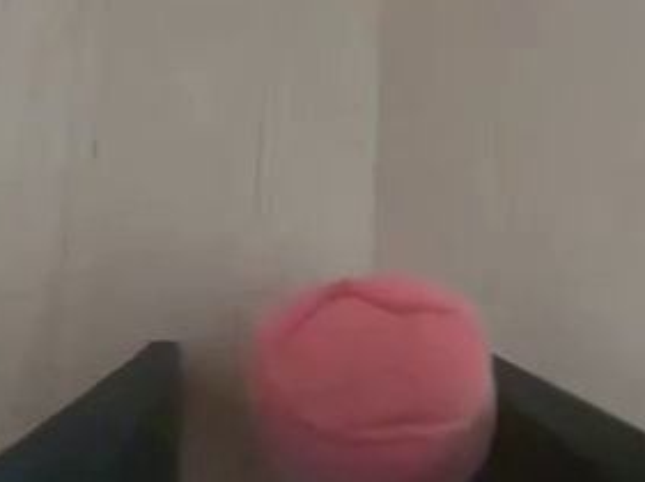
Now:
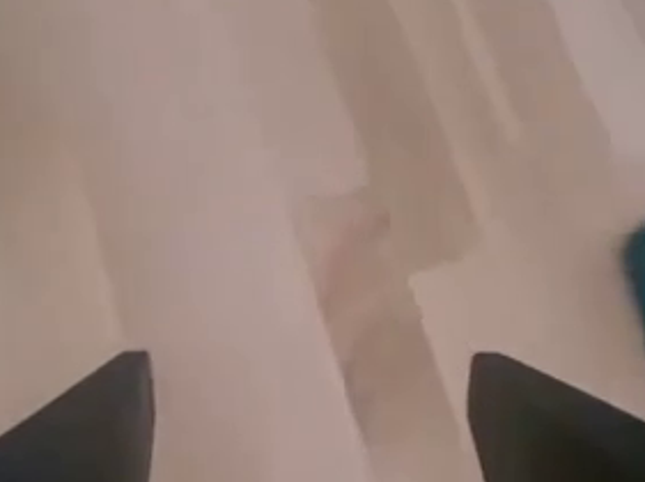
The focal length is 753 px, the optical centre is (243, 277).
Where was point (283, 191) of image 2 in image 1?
out of view
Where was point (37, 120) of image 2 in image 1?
out of view
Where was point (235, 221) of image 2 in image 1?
out of view
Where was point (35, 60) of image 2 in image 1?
out of view
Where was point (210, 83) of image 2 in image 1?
out of view
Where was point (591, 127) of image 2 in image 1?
out of view
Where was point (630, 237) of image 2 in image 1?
out of view
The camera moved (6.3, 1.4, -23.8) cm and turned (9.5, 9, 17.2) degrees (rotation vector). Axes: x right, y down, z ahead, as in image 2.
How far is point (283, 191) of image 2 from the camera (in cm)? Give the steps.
Match in image 1: out of view, so can't triangulate
Depth by eye ≈ 37.7 cm
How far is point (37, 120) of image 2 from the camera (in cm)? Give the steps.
Match in image 1: out of view, so can't triangulate
Depth by eye ≈ 36.9 cm
